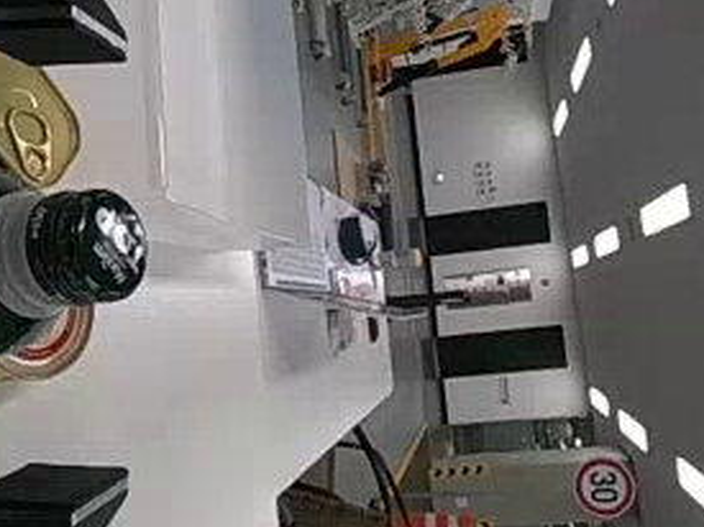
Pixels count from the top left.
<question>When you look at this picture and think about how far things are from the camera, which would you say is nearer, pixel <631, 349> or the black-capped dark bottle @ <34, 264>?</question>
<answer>black-capped dark bottle @ <34, 264></answer>
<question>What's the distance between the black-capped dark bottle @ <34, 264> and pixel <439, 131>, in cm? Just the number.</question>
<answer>854.8</answer>
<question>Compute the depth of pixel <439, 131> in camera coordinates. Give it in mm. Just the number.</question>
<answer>8361</answer>
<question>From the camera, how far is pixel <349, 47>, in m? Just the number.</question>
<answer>5.276</answer>
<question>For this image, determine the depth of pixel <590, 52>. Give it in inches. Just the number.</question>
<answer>245.7</answer>
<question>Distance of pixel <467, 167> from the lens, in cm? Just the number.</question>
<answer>827.5</answer>
